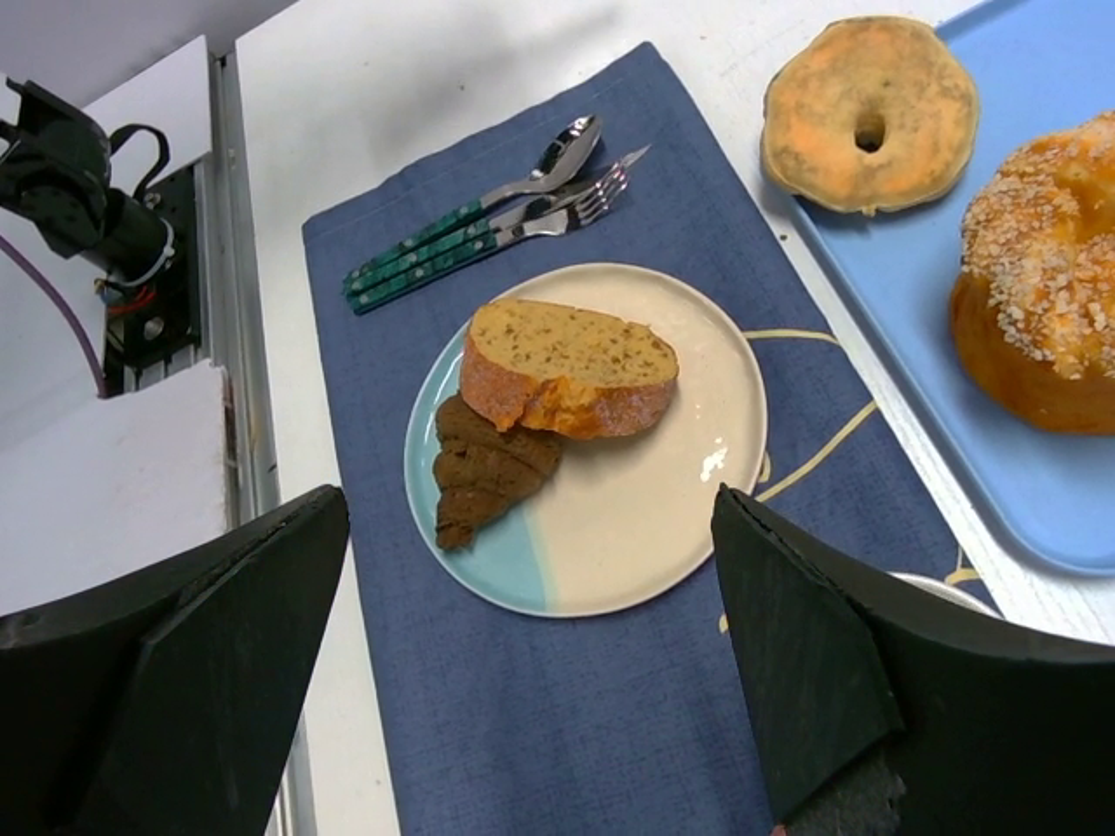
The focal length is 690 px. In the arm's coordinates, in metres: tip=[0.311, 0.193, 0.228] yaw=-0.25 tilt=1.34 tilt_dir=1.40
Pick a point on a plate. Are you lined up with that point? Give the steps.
Plate: pixel (614, 532)
Where the gripper would land if it went straight down: (678, 636)
Error right in the picture ≈ -0.029 m
Error up in the picture ≈ 0.053 m
Picture right, in the arm's axes = (cos(yaw), sin(yaw)) = (cos(-0.25), sin(-0.25)) = (0.969, -0.247)
Picture up, in the arm's axes = (-sin(yaw), cos(yaw)) = (0.247, 0.969)
Move = error right * picture right + error up * picture up = -0.029 * (0.969, -0.247) + 0.053 * (0.247, 0.969) = (-0.015, 0.059) m
Target = tip + move = (0.311, 0.193) + (-0.015, 0.059) = (0.296, 0.252) m
Length of the move = sqrt((-0.015)^2 + 0.059^2) = 0.061 m
Lined up (within 0.02 m)? 0.061 >= 0.02, so no
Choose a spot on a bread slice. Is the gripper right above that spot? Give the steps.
Bread slice: pixel (575, 373)
Where the gripper would land if it went straight down: (678, 636)
Error right in the picture ≈ -0.034 m
Error up in the picture ≈ 0.119 m
Picture right, in the arm's axes = (cos(yaw), sin(yaw)) = (cos(-0.25), sin(-0.25)) = (0.969, -0.247)
Picture up, in the arm's axes = (-sin(yaw), cos(yaw)) = (0.247, 0.969)
Move = error right * picture right + error up * picture up = -0.034 * (0.969, -0.247) + 0.119 * (0.247, 0.969) = (-0.004, 0.124) m
Target = tip + move = (0.311, 0.193) + (-0.004, 0.124) = (0.307, 0.317) m
Length of the move = sqrt((-0.004)^2 + 0.124^2) = 0.124 m
Lined up (within 0.02 m)? 0.124 >= 0.02, so no
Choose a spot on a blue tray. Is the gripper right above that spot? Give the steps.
Blue tray: pixel (1039, 56)
Where the gripper would land if it went straight down: (678, 636)
Error right in the picture ≈ 0.225 m
Error up in the picture ≈ 0.301 m
Picture right, in the arm's axes = (cos(yaw), sin(yaw)) = (cos(-0.25), sin(-0.25)) = (0.969, -0.247)
Picture up, in the arm's axes = (-sin(yaw), cos(yaw)) = (0.247, 0.969)
Move = error right * picture right + error up * picture up = 0.225 * (0.969, -0.247) + 0.301 * (0.247, 0.969) = (0.292, 0.236) m
Target = tip + move = (0.311, 0.193) + (0.292, 0.236) = (0.603, 0.429) m
Length of the move = sqrt(0.292^2 + 0.236^2) = 0.375 m
Lined up (within 0.02 m)? 0.375 >= 0.02, so no
